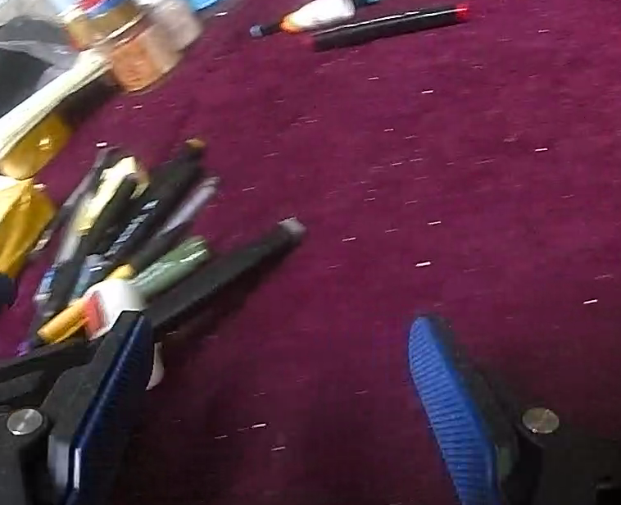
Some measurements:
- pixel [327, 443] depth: 18 centimeters
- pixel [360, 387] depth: 19 centimeters
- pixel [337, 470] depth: 17 centimeters
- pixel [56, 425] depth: 7 centimeters
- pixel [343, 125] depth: 31 centimeters
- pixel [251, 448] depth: 19 centimeters
